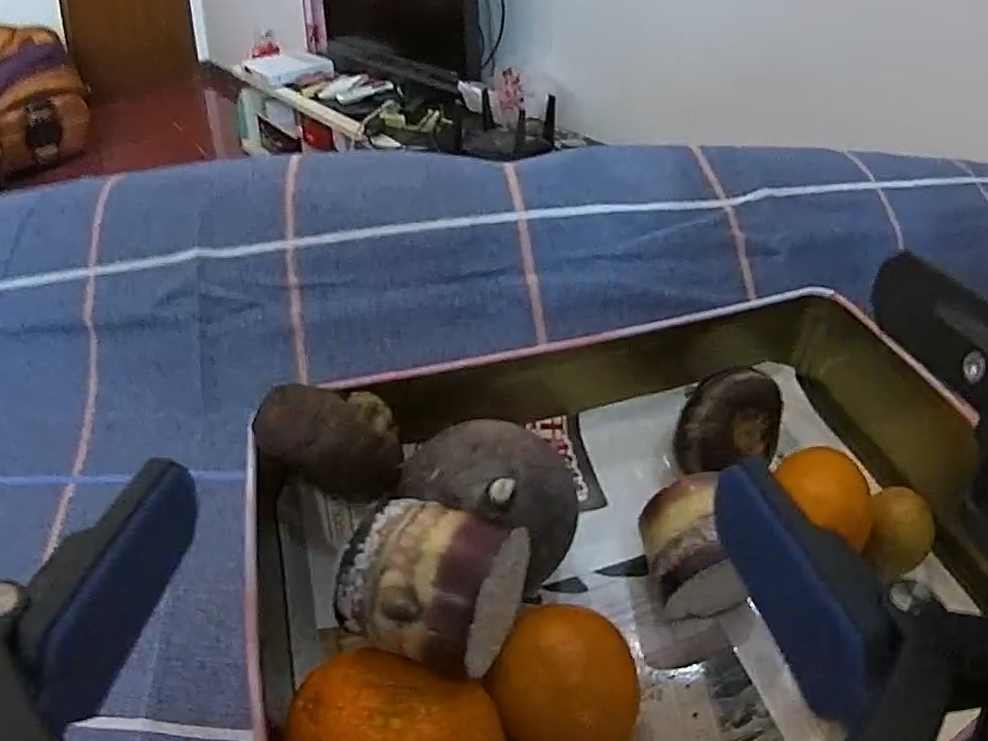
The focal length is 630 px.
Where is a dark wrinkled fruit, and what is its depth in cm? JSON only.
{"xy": [330, 436], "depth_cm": 14.7}
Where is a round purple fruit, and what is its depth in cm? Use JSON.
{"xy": [495, 485], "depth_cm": 12.6}
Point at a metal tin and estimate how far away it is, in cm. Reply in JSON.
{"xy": [924, 396], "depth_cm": 15.5}
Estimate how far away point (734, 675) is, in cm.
13.0
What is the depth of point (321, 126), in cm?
174.5
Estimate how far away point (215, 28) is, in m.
3.523
